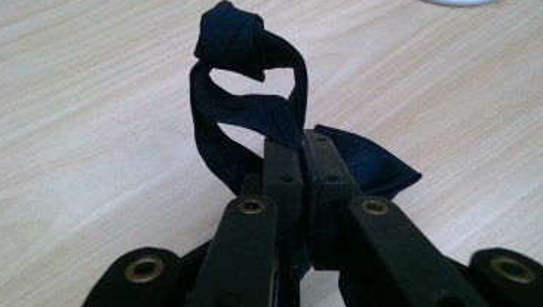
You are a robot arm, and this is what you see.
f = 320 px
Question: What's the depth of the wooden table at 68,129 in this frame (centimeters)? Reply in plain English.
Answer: The wooden table at 68,129 appears at a camera distance of 18.8 cm.

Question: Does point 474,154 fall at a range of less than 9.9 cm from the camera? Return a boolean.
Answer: False

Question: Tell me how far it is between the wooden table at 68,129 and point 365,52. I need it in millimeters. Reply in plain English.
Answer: As the crow flies, the wooden table at 68,129 to point 365,52 is 189 mm.

